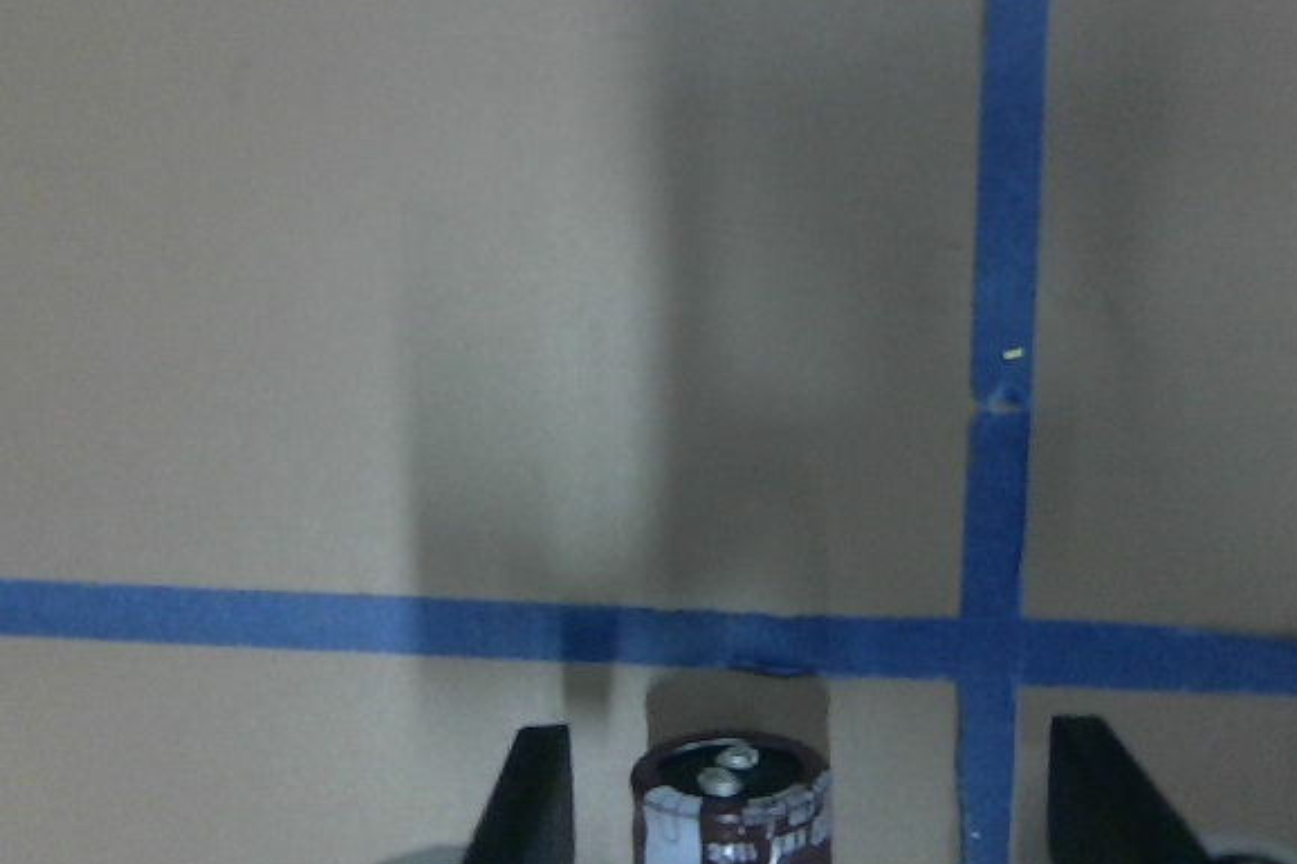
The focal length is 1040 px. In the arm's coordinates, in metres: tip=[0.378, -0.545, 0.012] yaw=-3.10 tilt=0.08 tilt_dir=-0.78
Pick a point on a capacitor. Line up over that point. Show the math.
Capacitor: at (730, 831)
Spot straight below the gripper: (804, 766)
Gap right in the picture ≈ -0.010 m
Gap up in the picture ≈ -0.003 m
Picture right, in the arm's axes = (cos(yaw), sin(yaw)) = (cos(-3.10), sin(-3.10)) = (-0.999, -0.042)
Picture up, in the arm's axes = (-sin(yaw), cos(yaw)) = (0.042, -0.999)
Move = gap right * picture right + gap up * picture up = -0.010 * (-0.999, -0.042) + (-0.003) * (0.042, -0.999) = (0.010, 0.003) m
New position = tip + move = (0.378, -0.545) + (0.010, 0.003) = (0.388, -0.542) m
Distance to move = sqrt(0.010^2 + 0.003^2) = 0.010 m
Lined up already (within 0.02 m)? 0.010 < 0.02, so yes
